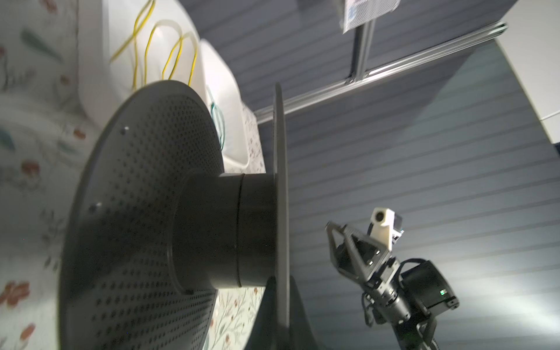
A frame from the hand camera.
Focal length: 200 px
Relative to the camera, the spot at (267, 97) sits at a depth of 81.0 centimeters.
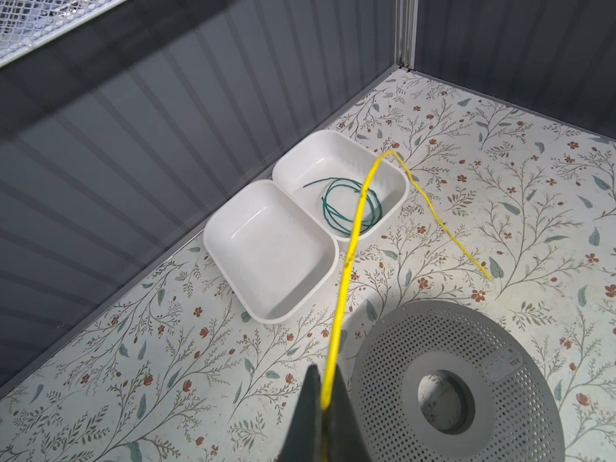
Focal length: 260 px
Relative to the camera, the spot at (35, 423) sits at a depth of 45.0 centimeters.
